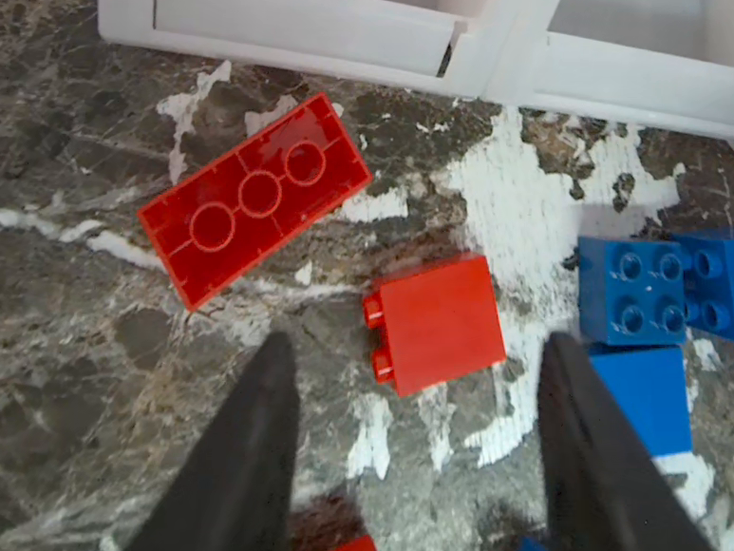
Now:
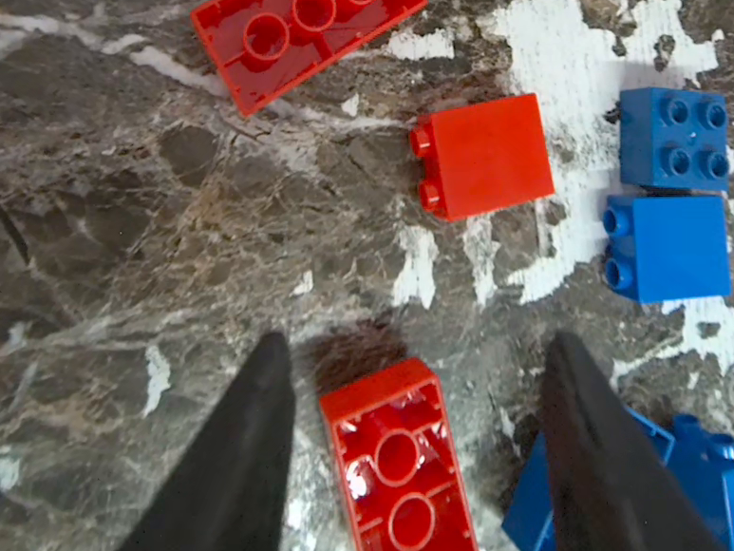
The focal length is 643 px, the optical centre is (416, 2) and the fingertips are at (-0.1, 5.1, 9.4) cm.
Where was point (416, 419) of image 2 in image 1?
out of view
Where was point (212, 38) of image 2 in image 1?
[159, 234]
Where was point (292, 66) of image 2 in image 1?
[240, 252]
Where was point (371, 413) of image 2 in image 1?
out of view
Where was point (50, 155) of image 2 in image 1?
[9, 348]
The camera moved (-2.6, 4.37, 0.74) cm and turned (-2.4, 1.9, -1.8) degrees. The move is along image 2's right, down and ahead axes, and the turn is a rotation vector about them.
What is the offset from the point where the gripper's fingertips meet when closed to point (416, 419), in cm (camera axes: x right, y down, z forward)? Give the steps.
Same point in image 1: out of view, so can't triangulate
Estimated depth ≈ 18.0 cm
Right of the camera ≈ 0.0 cm
Down from the camera ≈ 10.9 cm
Offset = (right, down, depth) − fingertips = (0.0, 10.9, 18.0) − (-0.1, 5.1, 9.4) = (0.1, 5.8, 8.6) cm
Between the fingers? no
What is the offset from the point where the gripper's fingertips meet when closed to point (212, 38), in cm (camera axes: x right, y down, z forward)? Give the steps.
Same point in image 1: (159, 234)
Lens distortion: small, but non-square pixels can throw off triangulation
Estimated depth ≈ 18.1 cm
Right of the camera = (x − centre x) × depth / focal length = (212 − 416) × 18.1 / 643 = -5.7 cm
Down from the camera = (y − centre y) × depth / focal length = (38 − 2) × 18.1 / 643 = 1.0 cm
Offset = (right, down, depth) − fingertips = (-5.7, 1.0, 18.1) − (-0.1, 5.1, 9.4) = (-5.6, -4.1, 8.7) cm
Between the fingers? no
